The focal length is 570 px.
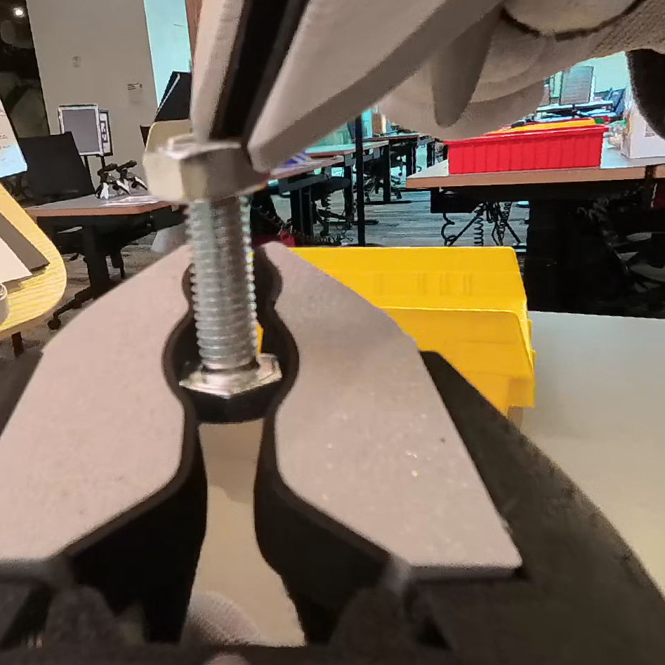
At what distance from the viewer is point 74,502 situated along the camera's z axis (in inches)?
2.59

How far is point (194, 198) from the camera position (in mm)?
74

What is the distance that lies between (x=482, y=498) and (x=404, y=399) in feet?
0.059

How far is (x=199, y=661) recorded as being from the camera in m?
0.052

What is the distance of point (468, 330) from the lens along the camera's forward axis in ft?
1.424

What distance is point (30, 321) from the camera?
0.299 meters

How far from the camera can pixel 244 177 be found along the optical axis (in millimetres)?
76

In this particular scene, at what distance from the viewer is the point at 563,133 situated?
5.475 feet

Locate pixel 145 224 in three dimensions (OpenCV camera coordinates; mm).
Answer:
(-918, -529, 2584)

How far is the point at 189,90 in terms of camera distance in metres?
2.501

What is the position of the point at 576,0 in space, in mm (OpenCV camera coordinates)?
(40, -57, 102)

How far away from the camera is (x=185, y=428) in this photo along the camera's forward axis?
0.077 meters

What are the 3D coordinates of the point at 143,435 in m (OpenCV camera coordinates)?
(-0.027, 0.014, 0.076)
